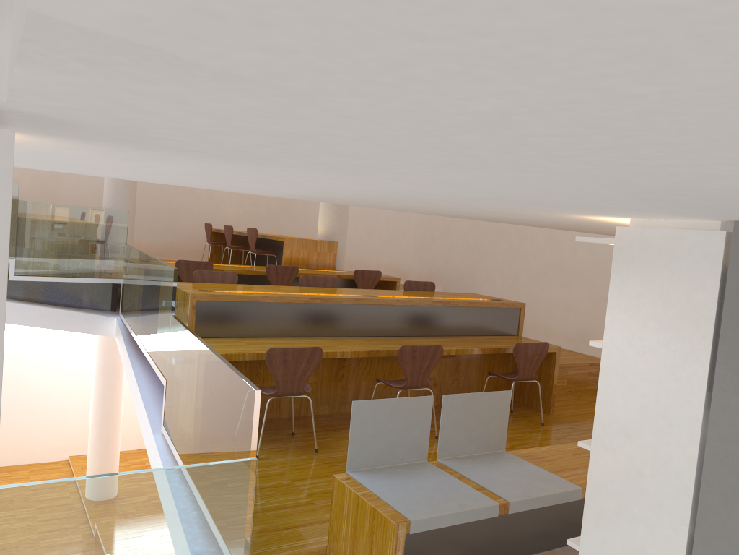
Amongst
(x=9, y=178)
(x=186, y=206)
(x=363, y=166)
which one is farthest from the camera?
(x=186, y=206)

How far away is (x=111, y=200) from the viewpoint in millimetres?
8721

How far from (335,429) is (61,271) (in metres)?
3.89

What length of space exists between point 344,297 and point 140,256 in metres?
2.12

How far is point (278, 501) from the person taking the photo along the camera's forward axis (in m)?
3.34

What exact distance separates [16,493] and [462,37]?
2.32 m

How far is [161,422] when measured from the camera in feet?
15.2

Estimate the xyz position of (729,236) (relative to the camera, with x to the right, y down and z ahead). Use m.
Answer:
(0.95, -0.11, 1.70)

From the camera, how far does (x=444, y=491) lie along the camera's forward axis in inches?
111

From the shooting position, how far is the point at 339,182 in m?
1.58

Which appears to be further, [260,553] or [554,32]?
[260,553]

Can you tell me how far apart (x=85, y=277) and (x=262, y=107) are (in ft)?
22.8

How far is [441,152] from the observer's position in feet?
2.87

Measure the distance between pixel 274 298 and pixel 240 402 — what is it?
2.02 metres

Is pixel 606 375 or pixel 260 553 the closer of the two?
pixel 606 375

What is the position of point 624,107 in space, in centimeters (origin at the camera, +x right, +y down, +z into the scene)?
(21, -14, 52)

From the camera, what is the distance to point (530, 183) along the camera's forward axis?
1.18 m

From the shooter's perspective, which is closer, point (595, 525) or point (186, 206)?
point (595, 525)

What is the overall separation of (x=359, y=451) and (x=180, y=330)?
64.9 inches

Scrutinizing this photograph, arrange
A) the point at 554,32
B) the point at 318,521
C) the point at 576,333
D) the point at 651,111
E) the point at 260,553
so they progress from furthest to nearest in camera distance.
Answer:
the point at 576,333
the point at 318,521
the point at 260,553
the point at 651,111
the point at 554,32

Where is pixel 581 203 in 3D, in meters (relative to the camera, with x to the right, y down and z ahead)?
(0.51, -0.18, 1.55)

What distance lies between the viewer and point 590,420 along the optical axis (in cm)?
556

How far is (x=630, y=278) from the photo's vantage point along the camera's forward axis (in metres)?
1.93
